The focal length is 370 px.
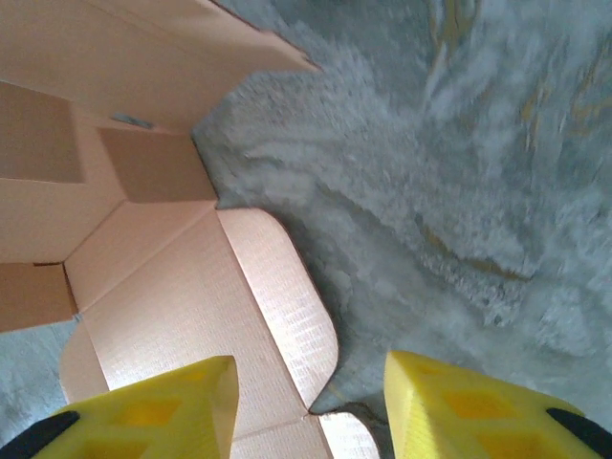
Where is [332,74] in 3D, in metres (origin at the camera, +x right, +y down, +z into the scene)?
(0.010, -0.060, 0.143)

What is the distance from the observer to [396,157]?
0.133 metres

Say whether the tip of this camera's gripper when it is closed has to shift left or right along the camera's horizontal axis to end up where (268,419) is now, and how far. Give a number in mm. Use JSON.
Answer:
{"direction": "left", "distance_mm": 19}

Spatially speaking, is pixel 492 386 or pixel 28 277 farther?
pixel 28 277

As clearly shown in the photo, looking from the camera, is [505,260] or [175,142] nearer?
[505,260]

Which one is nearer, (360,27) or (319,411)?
(360,27)

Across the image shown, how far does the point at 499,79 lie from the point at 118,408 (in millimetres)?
132

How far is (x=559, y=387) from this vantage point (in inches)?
4.45

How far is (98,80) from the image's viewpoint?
0.418 feet

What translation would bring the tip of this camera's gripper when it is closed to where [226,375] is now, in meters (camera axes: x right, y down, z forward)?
(-0.019, -0.003, -0.010)

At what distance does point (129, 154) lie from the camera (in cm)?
15.0

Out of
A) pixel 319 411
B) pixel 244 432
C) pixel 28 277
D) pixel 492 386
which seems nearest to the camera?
pixel 492 386

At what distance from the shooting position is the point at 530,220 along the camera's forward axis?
0.114m

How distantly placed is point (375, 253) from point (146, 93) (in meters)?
0.107

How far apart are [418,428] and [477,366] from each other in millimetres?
68

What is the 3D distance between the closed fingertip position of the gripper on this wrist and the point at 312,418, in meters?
0.080

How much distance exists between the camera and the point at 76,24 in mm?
104

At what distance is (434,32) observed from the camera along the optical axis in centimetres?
12.3

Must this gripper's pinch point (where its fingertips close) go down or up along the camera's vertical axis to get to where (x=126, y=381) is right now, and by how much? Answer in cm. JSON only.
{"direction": "down", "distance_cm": 5.7}

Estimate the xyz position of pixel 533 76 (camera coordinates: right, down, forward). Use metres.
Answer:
(0.067, -0.046, 0.110)

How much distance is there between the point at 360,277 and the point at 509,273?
0.168 feet

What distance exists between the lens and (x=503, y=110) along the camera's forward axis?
115mm

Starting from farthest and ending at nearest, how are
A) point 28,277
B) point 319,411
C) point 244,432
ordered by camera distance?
point 28,277
point 244,432
point 319,411

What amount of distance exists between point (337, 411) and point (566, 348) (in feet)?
0.285

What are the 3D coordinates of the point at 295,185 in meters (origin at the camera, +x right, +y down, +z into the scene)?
(-0.005, -0.019, 0.155)

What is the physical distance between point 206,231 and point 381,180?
0.091 meters

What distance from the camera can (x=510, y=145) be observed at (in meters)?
0.115
